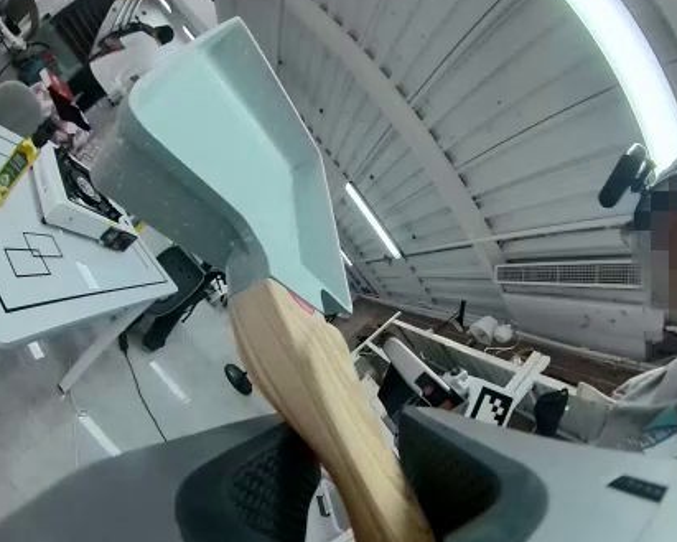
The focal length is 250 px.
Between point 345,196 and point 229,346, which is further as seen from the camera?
point 345,196

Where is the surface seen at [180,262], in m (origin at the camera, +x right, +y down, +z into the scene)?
(-1.013, -0.064, 1.464)

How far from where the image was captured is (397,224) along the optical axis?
3659 mm

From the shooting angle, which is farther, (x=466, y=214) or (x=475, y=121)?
(x=466, y=214)

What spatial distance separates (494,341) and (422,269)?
89.12 inches

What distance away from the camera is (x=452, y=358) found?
1967 millimetres

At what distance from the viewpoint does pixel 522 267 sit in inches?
69.48

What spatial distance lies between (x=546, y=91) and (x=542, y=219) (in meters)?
0.967

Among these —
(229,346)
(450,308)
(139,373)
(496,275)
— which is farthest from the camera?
(450,308)

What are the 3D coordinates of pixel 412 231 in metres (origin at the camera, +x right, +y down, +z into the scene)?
(1.052, -0.575, 3.441)

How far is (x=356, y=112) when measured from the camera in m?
2.691

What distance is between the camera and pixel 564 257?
159.0 centimetres

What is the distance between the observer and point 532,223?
5.562ft

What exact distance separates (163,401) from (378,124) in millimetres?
3202

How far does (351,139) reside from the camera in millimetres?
3158

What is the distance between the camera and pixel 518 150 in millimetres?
1449

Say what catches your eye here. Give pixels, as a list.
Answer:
- handle (330,437)
- pan (221,149)

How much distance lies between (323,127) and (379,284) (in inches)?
128.86
